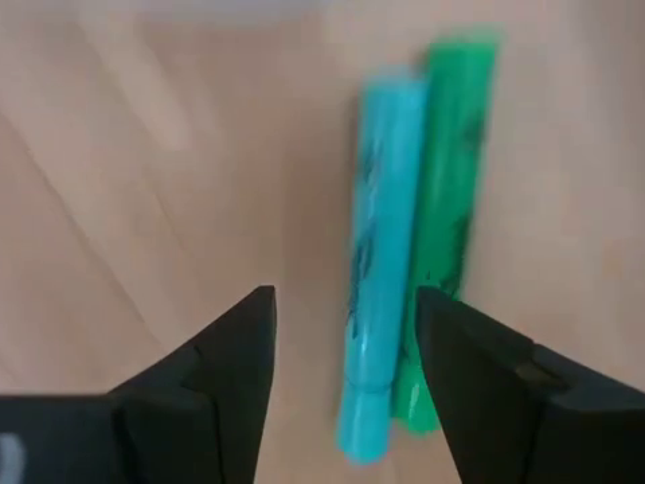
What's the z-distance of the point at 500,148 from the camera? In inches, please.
5.6 in
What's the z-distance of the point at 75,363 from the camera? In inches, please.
5.5 in
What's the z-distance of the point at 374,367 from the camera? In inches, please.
5.4 in
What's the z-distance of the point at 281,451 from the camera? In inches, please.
6.2 in
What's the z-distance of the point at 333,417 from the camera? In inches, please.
6.2 in
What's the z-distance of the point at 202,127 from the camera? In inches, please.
5.1 in
